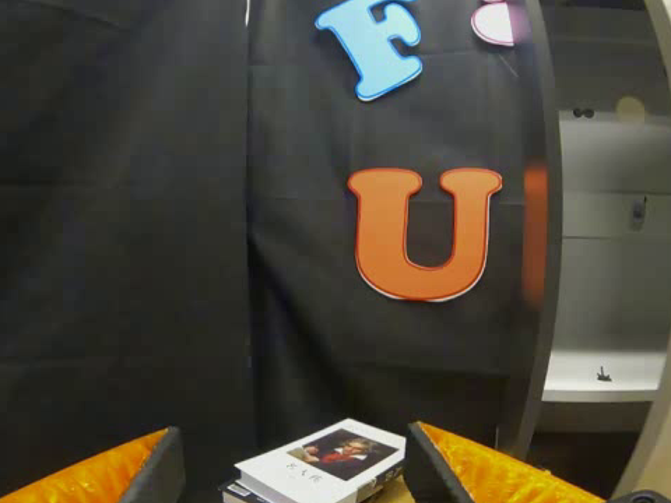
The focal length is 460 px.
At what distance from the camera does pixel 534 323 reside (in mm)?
403

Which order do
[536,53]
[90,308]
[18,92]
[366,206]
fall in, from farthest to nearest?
[366,206], [90,308], [18,92], [536,53]

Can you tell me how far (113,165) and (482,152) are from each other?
717mm

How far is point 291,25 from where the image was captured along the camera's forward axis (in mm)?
988

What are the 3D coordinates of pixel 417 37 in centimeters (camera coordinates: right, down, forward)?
(19.3, -54.6, 89.2)

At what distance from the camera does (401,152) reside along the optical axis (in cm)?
89.7

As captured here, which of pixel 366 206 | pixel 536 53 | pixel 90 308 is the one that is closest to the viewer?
pixel 536 53

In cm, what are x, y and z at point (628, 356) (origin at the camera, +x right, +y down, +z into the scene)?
(36.4, 15.0, 45.5)

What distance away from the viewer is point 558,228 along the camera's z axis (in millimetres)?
371

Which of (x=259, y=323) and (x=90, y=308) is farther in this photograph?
(x=259, y=323)

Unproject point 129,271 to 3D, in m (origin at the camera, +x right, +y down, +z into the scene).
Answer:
(-0.397, 0.047, 0.798)

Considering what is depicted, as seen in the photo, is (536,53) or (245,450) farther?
(245,450)

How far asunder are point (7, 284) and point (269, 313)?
574 mm

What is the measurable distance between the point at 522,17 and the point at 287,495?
27.77 inches

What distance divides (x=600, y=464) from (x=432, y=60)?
3.024 ft

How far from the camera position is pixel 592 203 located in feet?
1.95

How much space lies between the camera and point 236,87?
0.97m

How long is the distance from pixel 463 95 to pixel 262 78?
482 millimetres

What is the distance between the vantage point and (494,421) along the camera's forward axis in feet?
2.58

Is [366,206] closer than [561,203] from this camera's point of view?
No

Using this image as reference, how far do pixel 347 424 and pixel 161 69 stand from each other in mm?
861

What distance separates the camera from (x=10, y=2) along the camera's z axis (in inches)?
19.52

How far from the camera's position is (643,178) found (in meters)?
0.56
